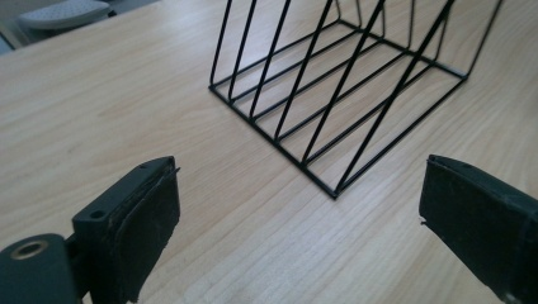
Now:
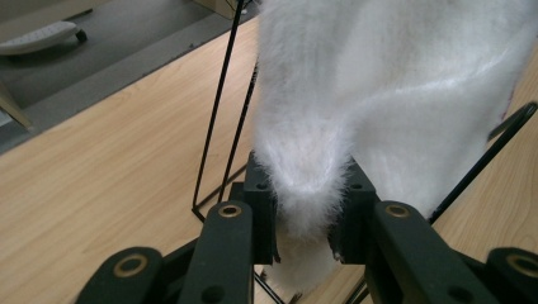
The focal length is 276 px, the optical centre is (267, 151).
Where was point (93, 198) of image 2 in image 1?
[111, 78]
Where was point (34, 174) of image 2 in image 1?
[57, 60]
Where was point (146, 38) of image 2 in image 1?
hidden
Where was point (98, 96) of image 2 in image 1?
hidden
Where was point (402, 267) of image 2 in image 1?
on the gripper
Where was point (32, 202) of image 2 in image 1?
[53, 79]
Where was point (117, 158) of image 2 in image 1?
[137, 51]
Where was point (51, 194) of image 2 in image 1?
[71, 74]
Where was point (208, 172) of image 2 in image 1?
[227, 63]
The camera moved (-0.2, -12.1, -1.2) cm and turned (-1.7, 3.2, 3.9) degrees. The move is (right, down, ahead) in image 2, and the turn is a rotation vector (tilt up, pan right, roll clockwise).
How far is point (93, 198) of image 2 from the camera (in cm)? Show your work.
Match in image 1: (111, 78)
Lens distortion: small
With the camera's turn undone = (111, 78) rotated by (1.7, -3.2, -3.9) degrees = (83, 78)
Disparity in y = 78 - 198 = -120 px
Pixels from centre = 78 - 151 = -73 px
Depth = (focal length * move down - pixels from centre * move ahead) / disparity = (276 * (-12.1) - (-73) * (-1.2)) / (-120) = (-3339.6 - 87.6) / (-120) = -3427.2 / (-120) = 28.6 cm
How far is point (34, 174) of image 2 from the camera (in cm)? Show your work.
Match in image 1: (57, 60)
Lens distortion: small
With the camera's turn undone = (57, 60) rotated by (1.7, -3.2, -3.9) degrees = (23, 62)
Disparity in y = 62 - 174 = -112 px
Pixels from centre = 62 - 151 = -89 px
Depth = (focal length * move down - pixels from centre * move ahead) / disparity = (276 * (-12.1) - (-89) * (-1.2)) / (-112) = (-3339.6 - 106.8) / (-112) = -3446.4 / (-112) = 30.8 cm
